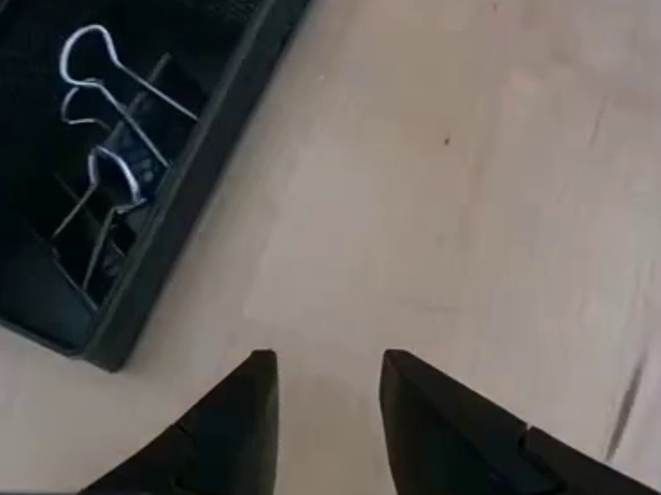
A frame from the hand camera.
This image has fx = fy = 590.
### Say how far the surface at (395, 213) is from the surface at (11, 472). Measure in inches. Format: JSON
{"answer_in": 4.5}

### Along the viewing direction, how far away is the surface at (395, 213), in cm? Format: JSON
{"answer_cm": 15.8}

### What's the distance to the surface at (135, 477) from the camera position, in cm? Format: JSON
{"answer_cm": 5.8}

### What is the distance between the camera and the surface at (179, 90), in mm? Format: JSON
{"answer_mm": 149}

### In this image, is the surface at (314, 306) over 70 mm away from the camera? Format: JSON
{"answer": true}

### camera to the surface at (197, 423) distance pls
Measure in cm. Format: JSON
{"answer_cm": 7.1}

